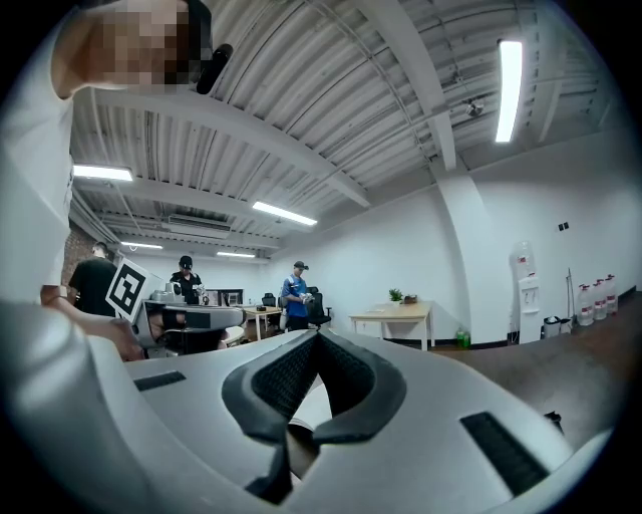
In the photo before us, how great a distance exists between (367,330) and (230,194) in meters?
3.776

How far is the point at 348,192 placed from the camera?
242.2 cm

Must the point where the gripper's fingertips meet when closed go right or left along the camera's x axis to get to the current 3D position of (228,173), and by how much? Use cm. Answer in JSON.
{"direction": "left", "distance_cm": 142.5}

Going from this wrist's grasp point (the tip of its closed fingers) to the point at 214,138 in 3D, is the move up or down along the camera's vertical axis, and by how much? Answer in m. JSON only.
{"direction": "up", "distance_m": 1.492}

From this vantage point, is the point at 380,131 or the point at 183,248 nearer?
the point at 380,131

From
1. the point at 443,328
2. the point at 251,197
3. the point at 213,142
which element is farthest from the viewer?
the point at 251,197

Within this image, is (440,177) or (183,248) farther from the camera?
(183,248)

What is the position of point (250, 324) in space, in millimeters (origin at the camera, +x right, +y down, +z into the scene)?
(-2267, 2365, 4508)

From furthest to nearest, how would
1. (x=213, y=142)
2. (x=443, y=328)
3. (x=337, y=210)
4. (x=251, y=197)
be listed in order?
1. (x=337, y=210)
2. (x=251, y=197)
3. (x=443, y=328)
4. (x=213, y=142)

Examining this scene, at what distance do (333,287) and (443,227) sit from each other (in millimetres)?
2543

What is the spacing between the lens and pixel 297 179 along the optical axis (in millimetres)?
2449

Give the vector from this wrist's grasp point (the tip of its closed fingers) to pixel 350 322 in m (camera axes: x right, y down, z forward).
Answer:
(0.700, 1.443, 2.957)

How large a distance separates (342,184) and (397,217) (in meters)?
1.212

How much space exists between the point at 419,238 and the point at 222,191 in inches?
141.95

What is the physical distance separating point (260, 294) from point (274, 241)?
2.264 meters

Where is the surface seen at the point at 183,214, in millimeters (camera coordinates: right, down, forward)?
(-3156, -917, 2766)

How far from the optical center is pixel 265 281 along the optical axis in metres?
6.043

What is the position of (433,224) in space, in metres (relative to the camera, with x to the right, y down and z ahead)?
(1.886, -0.479, 2.101)

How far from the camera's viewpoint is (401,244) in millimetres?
2479

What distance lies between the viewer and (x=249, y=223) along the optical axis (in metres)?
3.779

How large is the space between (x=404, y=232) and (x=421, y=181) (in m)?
0.962

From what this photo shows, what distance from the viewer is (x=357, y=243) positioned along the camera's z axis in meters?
3.143

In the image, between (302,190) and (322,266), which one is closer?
(302,190)

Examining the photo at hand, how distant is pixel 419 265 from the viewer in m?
2.229

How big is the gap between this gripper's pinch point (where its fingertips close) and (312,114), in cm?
206.0

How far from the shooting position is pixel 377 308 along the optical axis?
7.266 ft

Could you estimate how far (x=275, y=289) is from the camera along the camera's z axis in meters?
5.399
